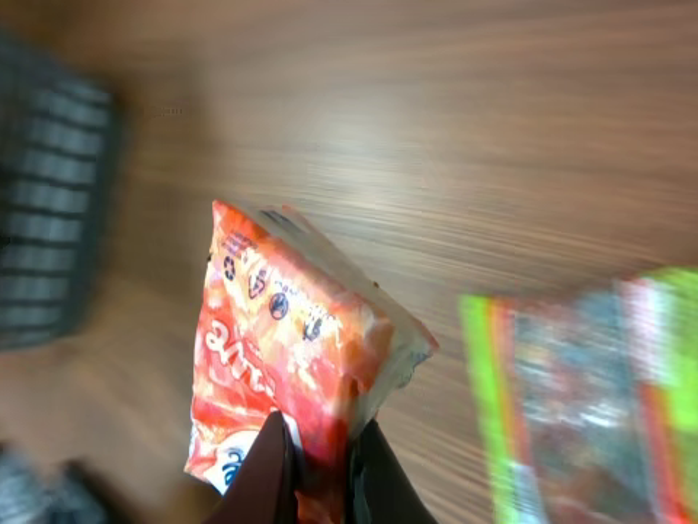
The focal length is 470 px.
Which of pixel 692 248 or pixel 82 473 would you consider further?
pixel 82 473

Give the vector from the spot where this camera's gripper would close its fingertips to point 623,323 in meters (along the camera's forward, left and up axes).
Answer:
(0.172, -0.156, 0.000)

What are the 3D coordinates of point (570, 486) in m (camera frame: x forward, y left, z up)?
(0.270, -0.124, -0.126)

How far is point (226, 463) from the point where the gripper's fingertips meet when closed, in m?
0.031

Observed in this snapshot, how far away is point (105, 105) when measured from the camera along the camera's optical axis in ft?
1.866

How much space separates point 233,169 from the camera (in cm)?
46.4

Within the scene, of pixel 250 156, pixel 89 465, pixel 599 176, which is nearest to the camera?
pixel 599 176

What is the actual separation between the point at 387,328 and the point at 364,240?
0.951 ft

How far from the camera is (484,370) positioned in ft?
0.999

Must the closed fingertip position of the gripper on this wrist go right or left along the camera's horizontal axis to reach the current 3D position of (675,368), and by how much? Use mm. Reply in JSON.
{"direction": "right", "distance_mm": 170}

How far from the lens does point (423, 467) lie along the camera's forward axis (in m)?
0.317

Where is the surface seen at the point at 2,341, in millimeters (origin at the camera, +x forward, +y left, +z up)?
(509, 392, -90)

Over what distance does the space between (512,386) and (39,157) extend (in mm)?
535

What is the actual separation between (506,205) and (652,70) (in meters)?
0.108

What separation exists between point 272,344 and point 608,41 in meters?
0.306

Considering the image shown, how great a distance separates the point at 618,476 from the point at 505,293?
115 mm

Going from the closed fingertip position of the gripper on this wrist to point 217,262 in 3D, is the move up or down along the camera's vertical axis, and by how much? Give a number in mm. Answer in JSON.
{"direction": "up", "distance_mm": 34}

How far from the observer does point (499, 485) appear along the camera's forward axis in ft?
0.953

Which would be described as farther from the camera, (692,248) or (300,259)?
(692,248)

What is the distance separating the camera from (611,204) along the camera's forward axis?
0.279 meters

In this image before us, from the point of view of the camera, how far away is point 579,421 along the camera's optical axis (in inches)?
10.71

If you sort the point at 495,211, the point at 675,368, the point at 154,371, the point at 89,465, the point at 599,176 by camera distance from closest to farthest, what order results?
1. the point at 675,368
2. the point at 599,176
3. the point at 495,211
4. the point at 154,371
5. the point at 89,465

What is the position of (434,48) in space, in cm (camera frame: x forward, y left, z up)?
(35.9, -6.4, 16.1)

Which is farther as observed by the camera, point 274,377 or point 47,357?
point 47,357

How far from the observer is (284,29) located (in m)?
0.453

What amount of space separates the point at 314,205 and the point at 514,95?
6.82 inches

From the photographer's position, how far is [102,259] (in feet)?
1.891
